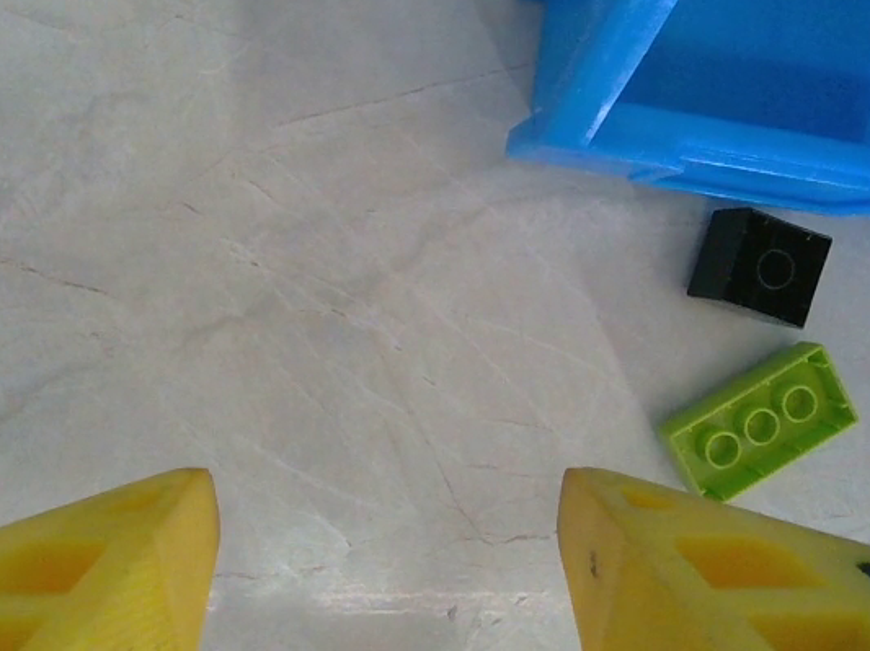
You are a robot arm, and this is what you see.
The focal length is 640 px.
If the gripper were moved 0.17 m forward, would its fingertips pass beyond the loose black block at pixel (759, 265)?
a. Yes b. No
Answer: a
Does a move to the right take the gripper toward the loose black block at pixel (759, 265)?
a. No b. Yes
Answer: b
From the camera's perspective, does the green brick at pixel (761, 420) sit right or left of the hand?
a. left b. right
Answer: b
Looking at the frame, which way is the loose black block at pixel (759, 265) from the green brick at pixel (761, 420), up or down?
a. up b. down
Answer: a
